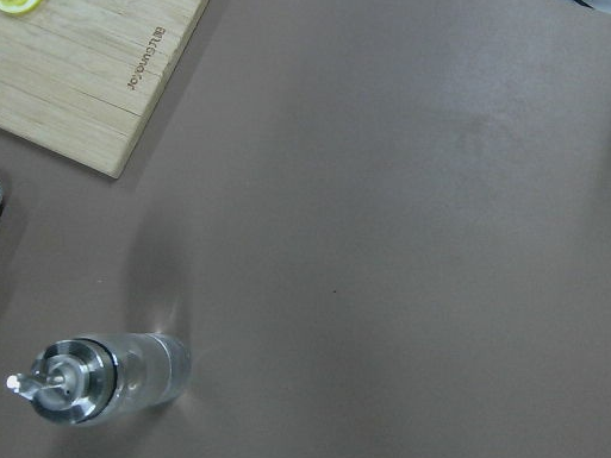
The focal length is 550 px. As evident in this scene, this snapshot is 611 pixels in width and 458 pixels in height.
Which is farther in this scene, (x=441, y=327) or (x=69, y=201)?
(x=69, y=201)

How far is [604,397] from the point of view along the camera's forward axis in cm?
46.8

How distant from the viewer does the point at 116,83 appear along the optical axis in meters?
0.541

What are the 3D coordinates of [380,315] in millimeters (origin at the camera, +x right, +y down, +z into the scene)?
(68, 78, 497)

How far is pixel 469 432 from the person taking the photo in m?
0.475

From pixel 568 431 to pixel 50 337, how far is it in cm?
47.0

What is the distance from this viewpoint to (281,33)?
1.796 feet

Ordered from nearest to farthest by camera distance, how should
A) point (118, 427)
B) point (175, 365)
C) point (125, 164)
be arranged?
point (175, 365)
point (118, 427)
point (125, 164)

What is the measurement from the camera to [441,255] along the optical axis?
49.9cm

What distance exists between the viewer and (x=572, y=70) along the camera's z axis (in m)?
0.508

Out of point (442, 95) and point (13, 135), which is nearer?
point (442, 95)

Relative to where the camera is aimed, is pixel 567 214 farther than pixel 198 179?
No

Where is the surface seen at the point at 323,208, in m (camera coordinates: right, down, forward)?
(0.017, -0.019, 0.517)

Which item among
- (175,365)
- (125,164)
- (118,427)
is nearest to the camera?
(175,365)

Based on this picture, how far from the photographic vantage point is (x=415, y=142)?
0.517 meters

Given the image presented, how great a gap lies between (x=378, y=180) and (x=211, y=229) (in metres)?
0.165

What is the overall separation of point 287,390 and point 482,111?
31.5 cm

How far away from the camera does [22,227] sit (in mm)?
547

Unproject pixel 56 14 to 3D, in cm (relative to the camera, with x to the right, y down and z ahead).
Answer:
(-25.5, -22.0, 56.1)

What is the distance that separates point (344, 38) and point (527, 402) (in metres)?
0.376

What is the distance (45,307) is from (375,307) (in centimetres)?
31.1

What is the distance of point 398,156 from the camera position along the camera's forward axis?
517 millimetres

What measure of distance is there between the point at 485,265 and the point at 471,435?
5.76 inches
